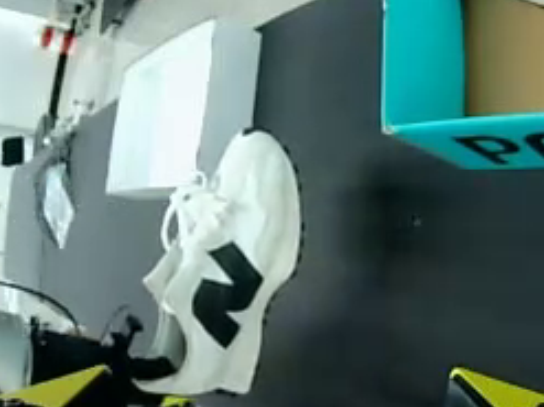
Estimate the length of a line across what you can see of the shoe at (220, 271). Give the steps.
True span ~ 28.7 cm
Endpoints: (181, 394), (265, 132)
Span in pixels = sqrt((265 - 181)**2 + (394 - 132)**2) = 275 px
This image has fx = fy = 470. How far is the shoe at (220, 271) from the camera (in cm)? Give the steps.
Depth = focal length * true span / span in pixels = 470 * 28.7 / 275 = 49.1 cm
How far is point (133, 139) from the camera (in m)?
0.986
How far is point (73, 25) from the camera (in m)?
4.484
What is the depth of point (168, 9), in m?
2.909
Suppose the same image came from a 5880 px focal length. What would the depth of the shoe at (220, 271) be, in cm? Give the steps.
Depth = focal length * true span / span in pixels = 5880 * 28.7 / 275 = 613.7 cm
